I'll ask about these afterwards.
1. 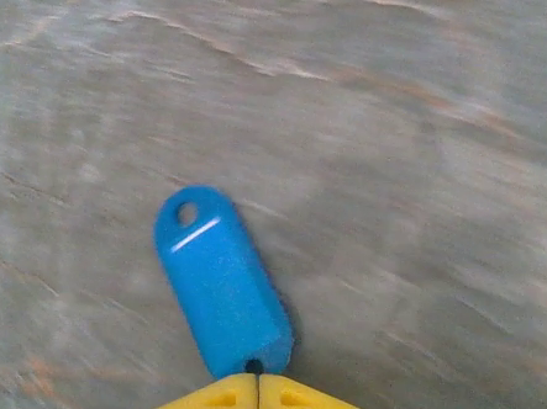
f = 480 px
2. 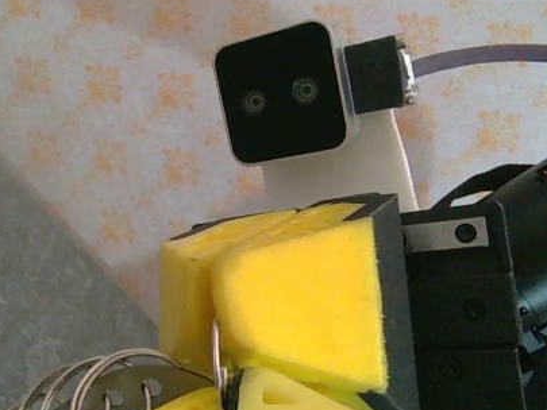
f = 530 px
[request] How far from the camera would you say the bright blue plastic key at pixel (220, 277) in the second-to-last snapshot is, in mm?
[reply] Roughly 100 millimeters.
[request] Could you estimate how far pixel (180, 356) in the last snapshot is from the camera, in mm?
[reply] Roughly 100 millimeters.
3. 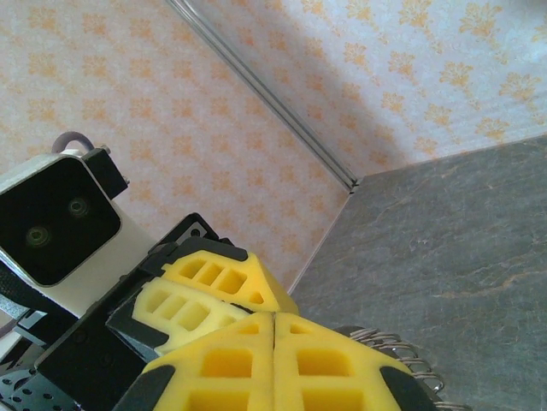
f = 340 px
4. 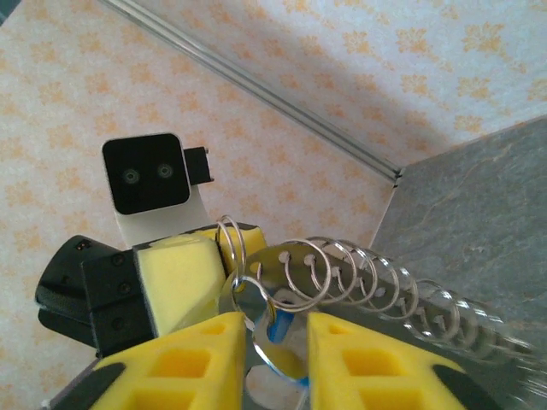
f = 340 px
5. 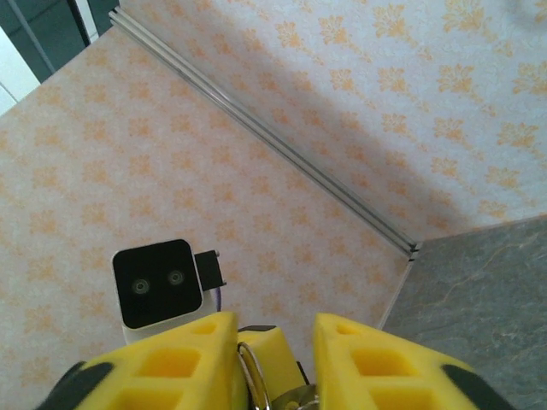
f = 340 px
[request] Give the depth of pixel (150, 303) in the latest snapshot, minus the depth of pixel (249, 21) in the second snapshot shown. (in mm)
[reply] -439 millimeters.
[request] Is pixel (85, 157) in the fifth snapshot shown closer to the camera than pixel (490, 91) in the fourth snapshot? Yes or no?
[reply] No.
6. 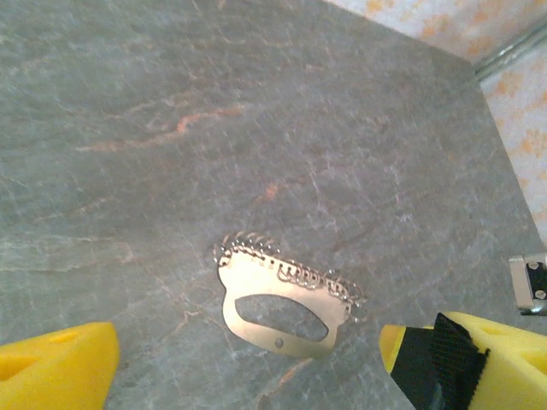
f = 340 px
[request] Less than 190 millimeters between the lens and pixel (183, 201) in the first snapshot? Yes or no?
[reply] Yes.
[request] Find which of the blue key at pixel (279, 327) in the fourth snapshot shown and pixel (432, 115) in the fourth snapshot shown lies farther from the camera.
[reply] Pixel (432, 115) in the fourth snapshot shown.
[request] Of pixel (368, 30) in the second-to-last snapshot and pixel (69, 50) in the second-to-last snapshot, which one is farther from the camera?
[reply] Pixel (69, 50) in the second-to-last snapshot.
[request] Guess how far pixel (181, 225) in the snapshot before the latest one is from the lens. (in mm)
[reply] Roughly 754 millimeters.
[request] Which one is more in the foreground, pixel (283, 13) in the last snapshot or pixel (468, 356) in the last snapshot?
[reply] Pixel (468, 356) in the last snapshot.
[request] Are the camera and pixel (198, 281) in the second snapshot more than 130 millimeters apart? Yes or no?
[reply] No.
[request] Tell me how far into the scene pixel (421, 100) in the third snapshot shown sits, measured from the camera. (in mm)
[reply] Roughly 636 millimeters.
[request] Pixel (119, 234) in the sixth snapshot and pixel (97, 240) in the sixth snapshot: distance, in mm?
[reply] Roughly 17 millimeters.
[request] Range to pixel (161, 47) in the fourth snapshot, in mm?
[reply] Roughly 778 millimeters.
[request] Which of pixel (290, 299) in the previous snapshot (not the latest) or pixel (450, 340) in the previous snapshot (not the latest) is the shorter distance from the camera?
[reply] Pixel (450, 340) in the previous snapshot (not the latest).
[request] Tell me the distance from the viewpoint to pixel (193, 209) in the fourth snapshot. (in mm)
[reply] Roughly 193 millimeters.
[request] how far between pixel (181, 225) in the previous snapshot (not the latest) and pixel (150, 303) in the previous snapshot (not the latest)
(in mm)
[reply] Roughly 602 millimeters.
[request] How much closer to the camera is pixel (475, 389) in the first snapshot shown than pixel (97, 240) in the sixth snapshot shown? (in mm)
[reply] 176 millimeters.
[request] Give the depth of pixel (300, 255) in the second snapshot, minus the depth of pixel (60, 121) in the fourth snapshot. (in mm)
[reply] -613 millimeters.
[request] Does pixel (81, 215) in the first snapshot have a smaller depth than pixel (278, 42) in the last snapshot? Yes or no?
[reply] Yes.
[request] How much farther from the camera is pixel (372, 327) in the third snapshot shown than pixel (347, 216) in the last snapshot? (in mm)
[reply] 131 millimeters.
